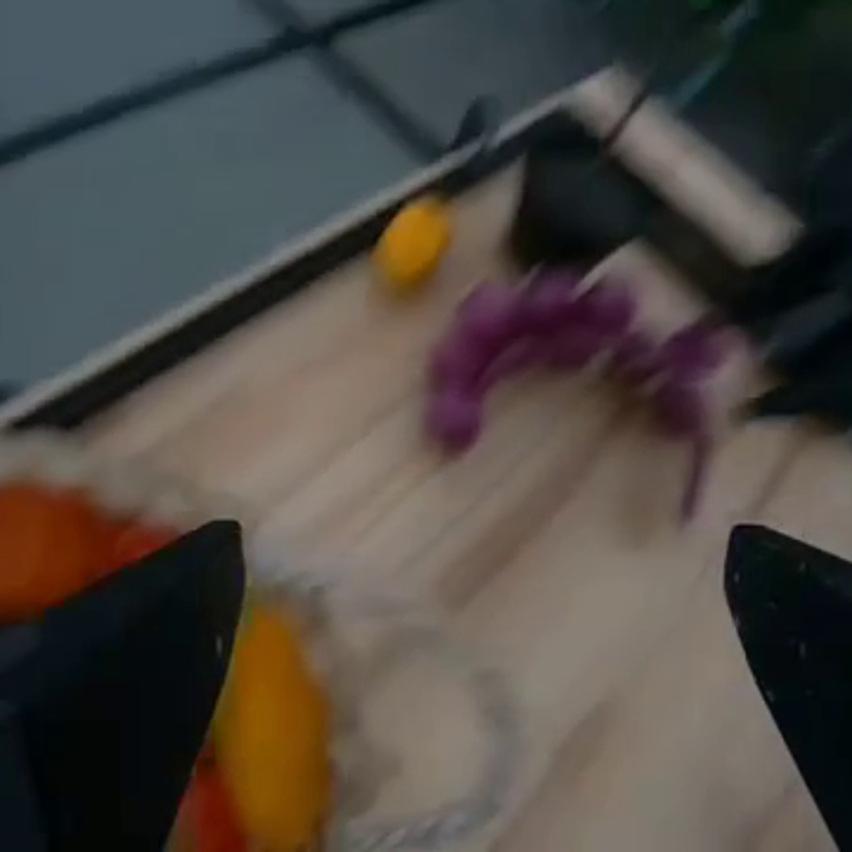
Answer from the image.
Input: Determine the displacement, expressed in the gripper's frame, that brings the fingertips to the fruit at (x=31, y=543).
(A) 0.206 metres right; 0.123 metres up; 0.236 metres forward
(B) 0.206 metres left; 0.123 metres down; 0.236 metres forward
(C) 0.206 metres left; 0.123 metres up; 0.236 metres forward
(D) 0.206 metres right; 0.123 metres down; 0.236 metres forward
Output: B
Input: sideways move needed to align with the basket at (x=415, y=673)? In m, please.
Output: 0.020 metres left.
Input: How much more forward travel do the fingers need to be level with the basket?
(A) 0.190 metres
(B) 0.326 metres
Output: B
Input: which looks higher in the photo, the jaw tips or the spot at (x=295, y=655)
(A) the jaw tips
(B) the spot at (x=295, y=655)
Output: A
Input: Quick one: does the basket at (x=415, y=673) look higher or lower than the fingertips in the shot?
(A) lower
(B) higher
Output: A
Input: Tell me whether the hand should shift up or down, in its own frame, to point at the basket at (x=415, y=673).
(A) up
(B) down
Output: B
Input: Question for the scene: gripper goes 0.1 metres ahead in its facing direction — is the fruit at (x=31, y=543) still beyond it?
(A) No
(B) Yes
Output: B
